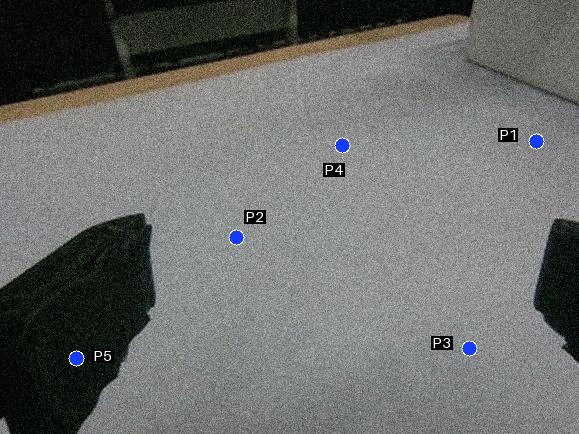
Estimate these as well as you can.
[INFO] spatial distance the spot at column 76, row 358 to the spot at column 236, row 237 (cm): 17.6
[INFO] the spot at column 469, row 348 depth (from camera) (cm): 18.0
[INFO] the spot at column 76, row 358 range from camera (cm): 6.7
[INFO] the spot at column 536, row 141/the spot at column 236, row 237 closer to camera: spot at column 236, row 237
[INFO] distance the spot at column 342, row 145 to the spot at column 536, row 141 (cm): 16.2
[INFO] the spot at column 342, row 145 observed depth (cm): 32.0
